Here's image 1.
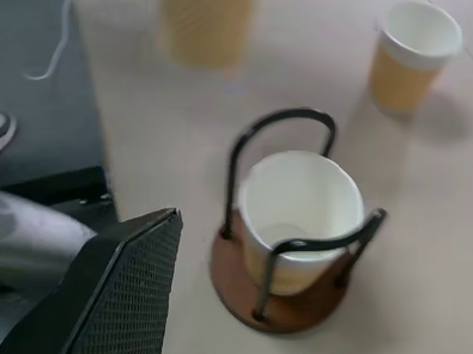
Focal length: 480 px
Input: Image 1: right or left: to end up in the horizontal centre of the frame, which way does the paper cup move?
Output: Left
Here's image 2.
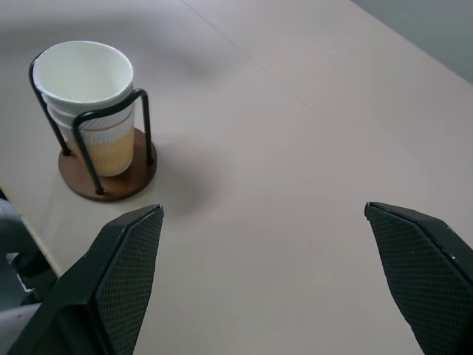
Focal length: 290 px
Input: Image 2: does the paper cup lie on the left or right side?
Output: Left
